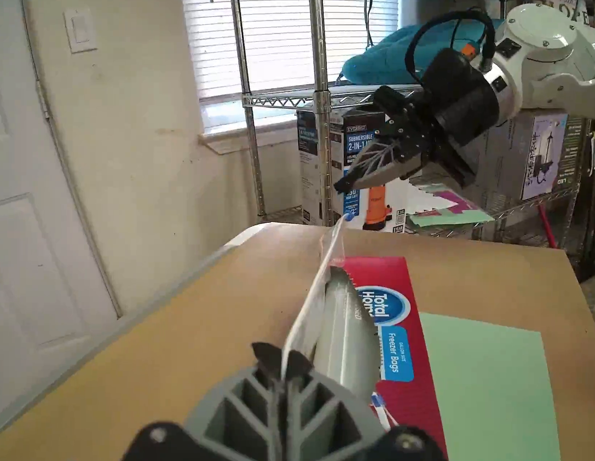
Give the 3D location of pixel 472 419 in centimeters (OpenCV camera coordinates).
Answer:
(12.7, 13.3, 23.0)

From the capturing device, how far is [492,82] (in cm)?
33.5

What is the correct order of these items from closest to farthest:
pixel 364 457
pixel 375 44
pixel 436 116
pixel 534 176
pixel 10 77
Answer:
pixel 364 457 < pixel 436 116 < pixel 10 77 < pixel 534 176 < pixel 375 44

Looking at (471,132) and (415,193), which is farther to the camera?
(415,193)

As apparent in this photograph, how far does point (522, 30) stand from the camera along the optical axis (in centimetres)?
33.1

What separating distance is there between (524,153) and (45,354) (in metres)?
1.756

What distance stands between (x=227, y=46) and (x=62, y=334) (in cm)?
109.2

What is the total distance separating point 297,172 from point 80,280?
809 mm

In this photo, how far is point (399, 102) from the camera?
1.242ft

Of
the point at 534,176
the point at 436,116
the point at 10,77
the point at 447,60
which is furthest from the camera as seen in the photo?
the point at 534,176

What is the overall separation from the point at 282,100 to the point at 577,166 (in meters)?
1.216

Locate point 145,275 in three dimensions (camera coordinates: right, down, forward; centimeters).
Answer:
(-50.3, 14.2, 113.0)

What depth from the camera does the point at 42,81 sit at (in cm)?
84.7

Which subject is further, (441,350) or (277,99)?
(277,99)

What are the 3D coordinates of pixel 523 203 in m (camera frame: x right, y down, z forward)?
(0.786, -0.103, 1.189)

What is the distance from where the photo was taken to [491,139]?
122.1cm

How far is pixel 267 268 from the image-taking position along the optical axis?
0.475 meters

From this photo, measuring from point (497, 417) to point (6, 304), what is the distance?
1.308m

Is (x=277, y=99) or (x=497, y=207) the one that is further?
(x=497, y=207)

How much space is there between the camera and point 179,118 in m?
1.037

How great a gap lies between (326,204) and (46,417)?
26.78 inches

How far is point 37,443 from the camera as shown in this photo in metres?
0.219

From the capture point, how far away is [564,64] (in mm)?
333
